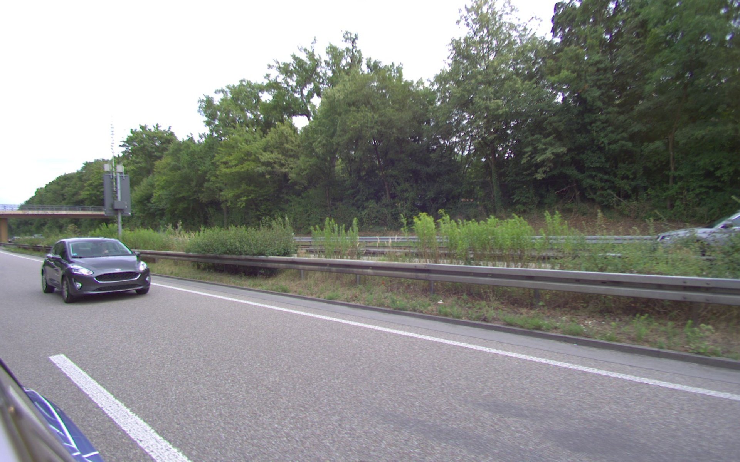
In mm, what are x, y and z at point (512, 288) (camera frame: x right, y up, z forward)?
(2576, -990, 6699)

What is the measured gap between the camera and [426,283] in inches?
324

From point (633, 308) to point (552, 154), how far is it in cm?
2052

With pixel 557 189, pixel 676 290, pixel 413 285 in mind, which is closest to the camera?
pixel 676 290

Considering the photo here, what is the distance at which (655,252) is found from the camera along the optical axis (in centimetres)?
536

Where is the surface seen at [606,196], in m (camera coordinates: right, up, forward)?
(13.36, 1.76, 21.17)

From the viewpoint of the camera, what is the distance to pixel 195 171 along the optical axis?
148 ft

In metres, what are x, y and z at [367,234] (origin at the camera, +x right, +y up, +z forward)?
(0.23, -0.35, 31.38)

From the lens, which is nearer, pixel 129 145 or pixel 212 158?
pixel 212 158

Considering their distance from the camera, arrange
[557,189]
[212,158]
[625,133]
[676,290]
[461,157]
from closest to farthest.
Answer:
[676,290], [625,133], [557,189], [461,157], [212,158]

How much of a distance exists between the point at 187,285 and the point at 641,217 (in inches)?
852

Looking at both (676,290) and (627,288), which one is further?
(627,288)

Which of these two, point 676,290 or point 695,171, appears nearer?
point 676,290

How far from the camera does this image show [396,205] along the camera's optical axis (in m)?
30.0

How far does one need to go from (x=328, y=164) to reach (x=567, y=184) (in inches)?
790

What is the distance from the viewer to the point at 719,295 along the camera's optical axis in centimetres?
459

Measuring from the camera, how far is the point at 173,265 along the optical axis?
1568cm

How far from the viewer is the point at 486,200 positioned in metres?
26.6

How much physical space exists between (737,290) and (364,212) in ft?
95.9

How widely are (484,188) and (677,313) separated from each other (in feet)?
77.4

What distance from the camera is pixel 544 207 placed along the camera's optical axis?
2442 centimetres

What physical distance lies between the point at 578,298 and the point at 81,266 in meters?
11.4

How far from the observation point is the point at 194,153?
44181 mm
